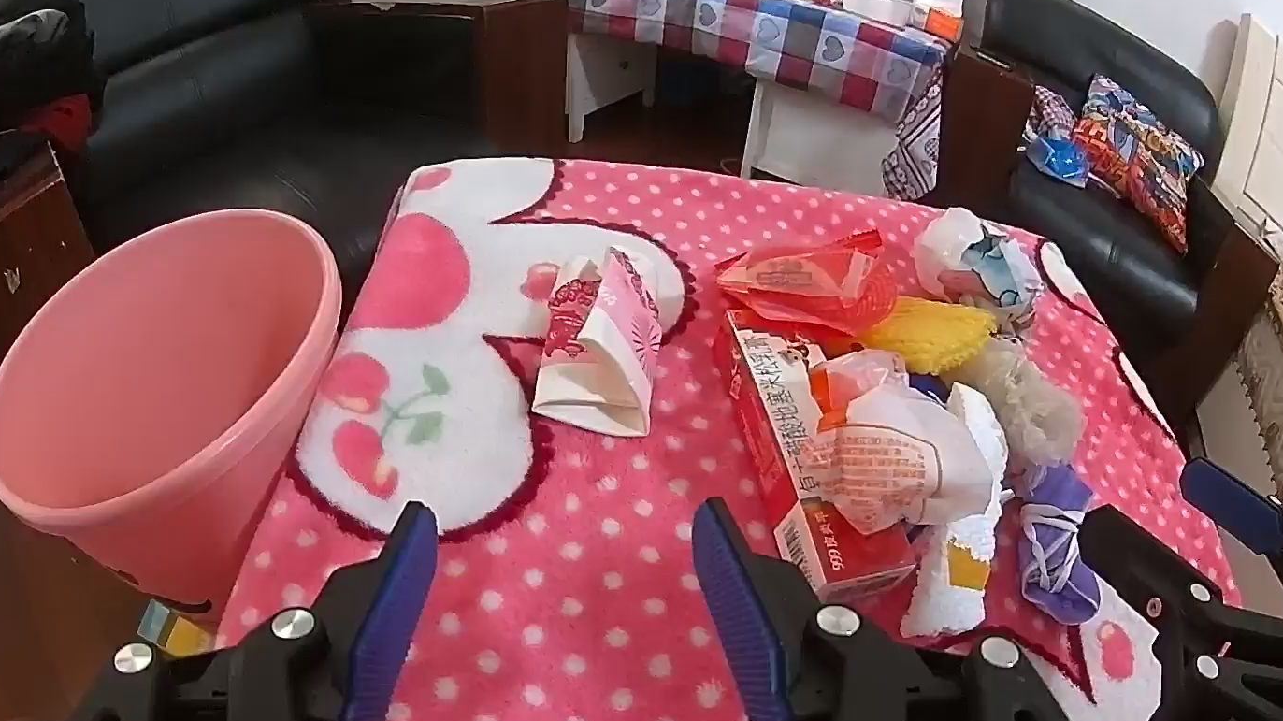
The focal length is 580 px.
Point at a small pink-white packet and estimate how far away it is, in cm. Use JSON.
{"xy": [596, 376], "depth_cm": 23.1}
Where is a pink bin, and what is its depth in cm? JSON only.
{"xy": [149, 405], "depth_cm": 33.0}
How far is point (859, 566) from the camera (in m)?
0.170
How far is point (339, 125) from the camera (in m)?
0.837
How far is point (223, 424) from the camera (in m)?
0.392
